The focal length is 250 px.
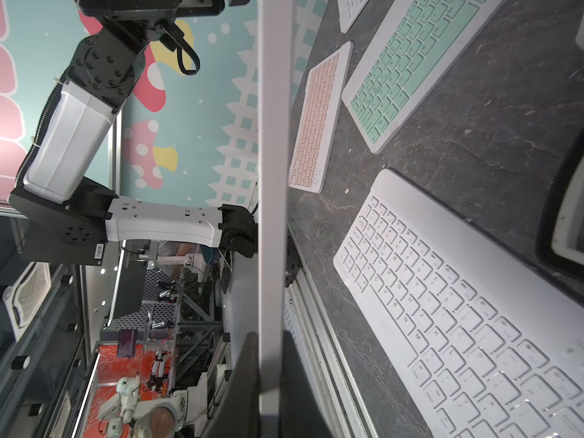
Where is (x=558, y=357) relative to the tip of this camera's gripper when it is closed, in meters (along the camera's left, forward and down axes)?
(-0.173, 0.076, 0.032)

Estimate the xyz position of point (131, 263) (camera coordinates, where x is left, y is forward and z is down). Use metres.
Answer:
(0.640, 0.921, 0.165)

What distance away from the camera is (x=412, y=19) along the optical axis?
1.019 feet

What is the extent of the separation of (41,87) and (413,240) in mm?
806

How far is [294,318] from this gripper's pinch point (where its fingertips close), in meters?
0.39

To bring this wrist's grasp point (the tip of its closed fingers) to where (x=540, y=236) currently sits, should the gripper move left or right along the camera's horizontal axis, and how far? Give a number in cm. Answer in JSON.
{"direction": "right", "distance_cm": 17.1}

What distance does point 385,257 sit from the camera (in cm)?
29.6

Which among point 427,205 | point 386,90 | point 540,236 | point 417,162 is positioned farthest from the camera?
point 386,90

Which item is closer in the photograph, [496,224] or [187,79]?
[496,224]

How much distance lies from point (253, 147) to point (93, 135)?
47.3cm

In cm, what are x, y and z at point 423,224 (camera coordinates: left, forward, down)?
(-13.1, 26.2, 0.4)

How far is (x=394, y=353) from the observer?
0.27 metres

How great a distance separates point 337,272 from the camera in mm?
380

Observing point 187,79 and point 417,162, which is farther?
point 187,79

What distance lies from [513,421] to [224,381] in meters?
0.82

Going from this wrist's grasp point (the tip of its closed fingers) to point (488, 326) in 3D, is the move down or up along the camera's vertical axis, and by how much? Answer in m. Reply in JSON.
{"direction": "down", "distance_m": 0.028}

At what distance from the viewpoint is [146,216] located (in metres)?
0.40

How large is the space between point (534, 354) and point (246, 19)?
0.70m

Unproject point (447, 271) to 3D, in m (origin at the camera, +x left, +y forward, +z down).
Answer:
(-0.137, 0.235, 0.044)

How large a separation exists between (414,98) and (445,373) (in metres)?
0.26

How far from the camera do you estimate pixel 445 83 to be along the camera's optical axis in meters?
0.27

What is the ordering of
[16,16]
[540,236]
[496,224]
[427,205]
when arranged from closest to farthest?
[540,236] < [496,224] < [427,205] < [16,16]

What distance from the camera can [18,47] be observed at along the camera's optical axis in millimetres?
461

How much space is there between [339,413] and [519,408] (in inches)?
8.51

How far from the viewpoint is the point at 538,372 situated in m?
0.18

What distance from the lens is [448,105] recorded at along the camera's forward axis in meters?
0.26

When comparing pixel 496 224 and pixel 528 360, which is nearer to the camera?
pixel 528 360
